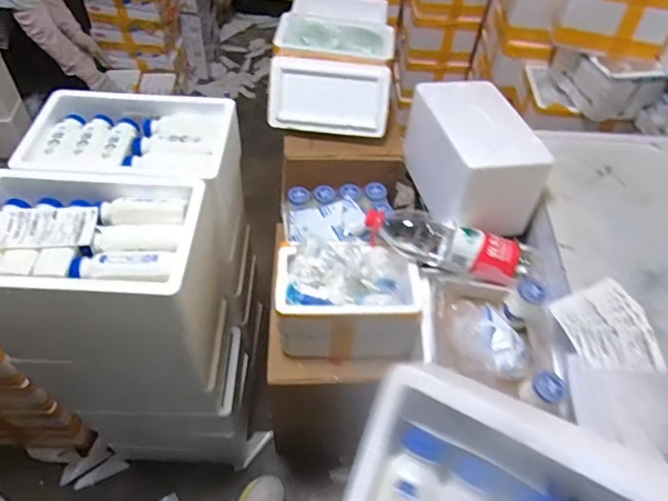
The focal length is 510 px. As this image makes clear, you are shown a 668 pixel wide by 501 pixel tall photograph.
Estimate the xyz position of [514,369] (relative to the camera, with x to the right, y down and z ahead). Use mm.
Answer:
(288, 189, 800)

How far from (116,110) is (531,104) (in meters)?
1.047

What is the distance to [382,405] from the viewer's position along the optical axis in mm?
446

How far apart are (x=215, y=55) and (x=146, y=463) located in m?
1.888

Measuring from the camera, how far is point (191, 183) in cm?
82.1

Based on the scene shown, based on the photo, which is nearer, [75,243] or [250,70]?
[75,243]

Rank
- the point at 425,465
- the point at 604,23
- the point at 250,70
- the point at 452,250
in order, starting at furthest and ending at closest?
the point at 250,70 → the point at 604,23 → the point at 452,250 → the point at 425,465

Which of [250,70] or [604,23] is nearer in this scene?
[604,23]

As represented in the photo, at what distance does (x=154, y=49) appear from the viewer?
6.755ft

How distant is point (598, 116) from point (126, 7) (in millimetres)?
1682

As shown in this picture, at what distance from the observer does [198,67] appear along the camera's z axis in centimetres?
231.5

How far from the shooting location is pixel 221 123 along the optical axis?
92.3 centimetres

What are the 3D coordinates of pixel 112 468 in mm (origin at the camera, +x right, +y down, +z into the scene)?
(-590, 580, 1345)

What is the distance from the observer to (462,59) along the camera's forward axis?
77.29 inches

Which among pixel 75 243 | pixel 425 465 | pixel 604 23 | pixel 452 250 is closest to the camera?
pixel 425 465

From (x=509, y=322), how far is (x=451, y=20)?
4.466ft

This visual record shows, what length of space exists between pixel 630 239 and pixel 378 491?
71.6 centimetres

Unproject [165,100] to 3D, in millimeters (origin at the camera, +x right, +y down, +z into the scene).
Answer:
(-337, -299, 1014)

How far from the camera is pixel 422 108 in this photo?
97.2 cm

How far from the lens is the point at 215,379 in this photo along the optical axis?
104.7 cm

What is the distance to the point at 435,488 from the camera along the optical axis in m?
0.438

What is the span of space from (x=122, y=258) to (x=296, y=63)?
0.565m

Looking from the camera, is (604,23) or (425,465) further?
(604,23)
